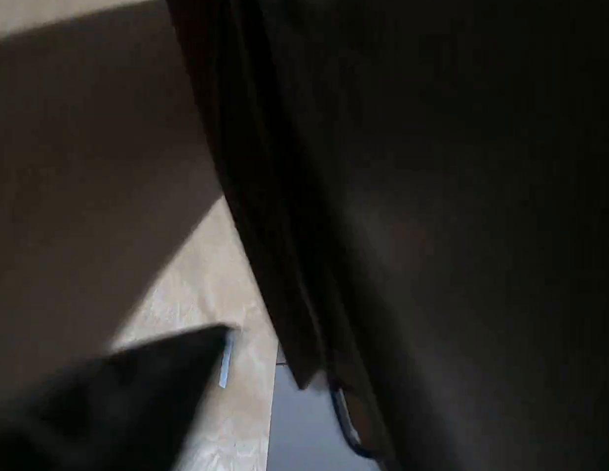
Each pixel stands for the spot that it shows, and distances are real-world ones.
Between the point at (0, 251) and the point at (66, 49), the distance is 5.0 inches.
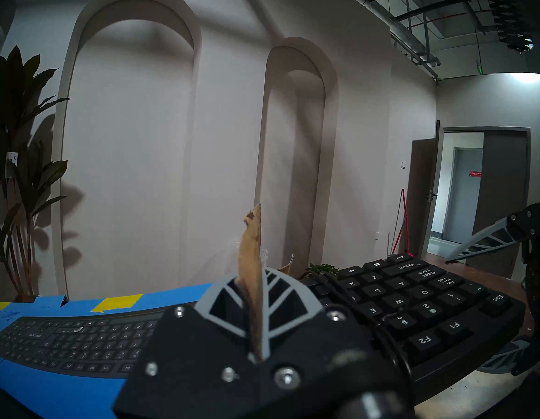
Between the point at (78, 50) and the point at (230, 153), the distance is 47.7 inches.
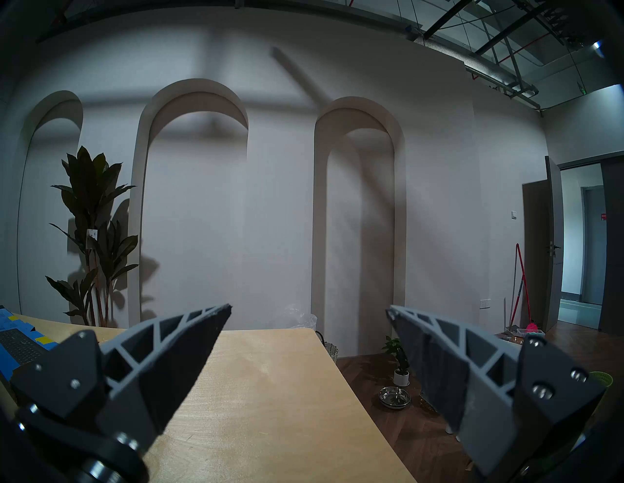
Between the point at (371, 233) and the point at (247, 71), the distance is 65.1 inches.
